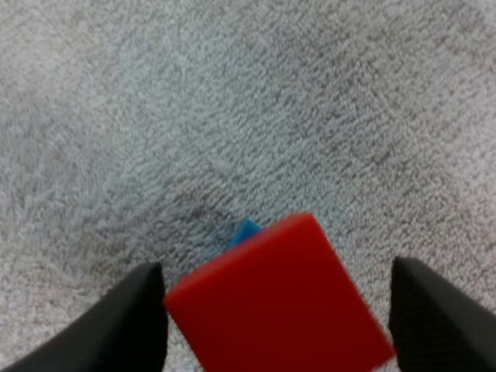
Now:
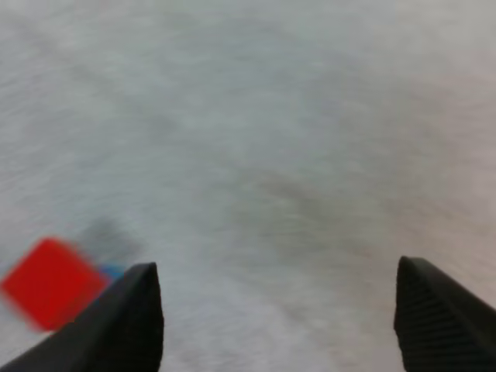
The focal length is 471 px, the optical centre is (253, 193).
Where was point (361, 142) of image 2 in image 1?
out of view
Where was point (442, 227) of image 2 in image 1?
out of view
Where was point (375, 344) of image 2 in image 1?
out of view
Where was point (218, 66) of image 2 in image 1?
out of view
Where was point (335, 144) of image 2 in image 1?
out of view
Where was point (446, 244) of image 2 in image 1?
out of view
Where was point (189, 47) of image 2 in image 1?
out of view
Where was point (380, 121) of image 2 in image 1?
out of view
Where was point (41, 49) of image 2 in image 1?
out of view
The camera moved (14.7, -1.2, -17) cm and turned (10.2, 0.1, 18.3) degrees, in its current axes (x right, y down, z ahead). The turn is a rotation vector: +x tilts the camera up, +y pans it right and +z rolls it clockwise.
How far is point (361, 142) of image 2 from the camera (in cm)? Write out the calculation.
Same point in image 1: out of view, so can't triangulate
Depth ≈ 36.6 cm
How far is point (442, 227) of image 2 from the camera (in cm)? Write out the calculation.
Same point in image 1: out of view, so can't triangulate
Depth ≈ 35.1 cm
